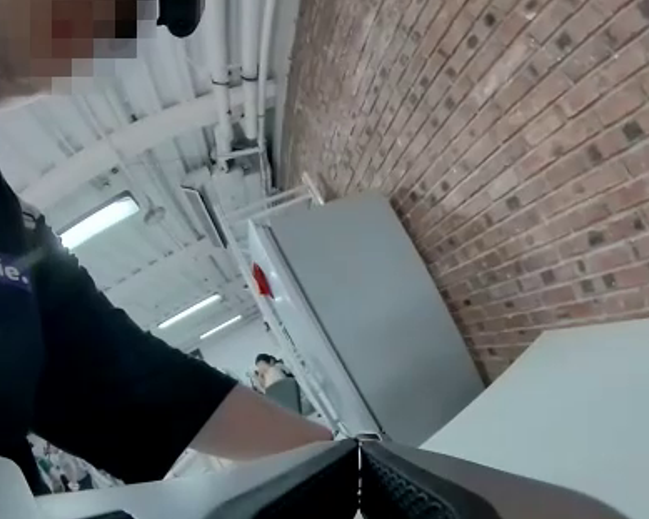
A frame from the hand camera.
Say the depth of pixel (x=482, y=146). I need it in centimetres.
~63.2 centimetres.
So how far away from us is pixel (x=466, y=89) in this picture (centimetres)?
~60.7 centimetres.
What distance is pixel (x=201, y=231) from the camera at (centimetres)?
~311.0 centimetres.
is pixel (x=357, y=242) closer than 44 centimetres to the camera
No.
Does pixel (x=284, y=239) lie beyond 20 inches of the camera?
Yes.
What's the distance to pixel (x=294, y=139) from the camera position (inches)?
~70.6 inches.
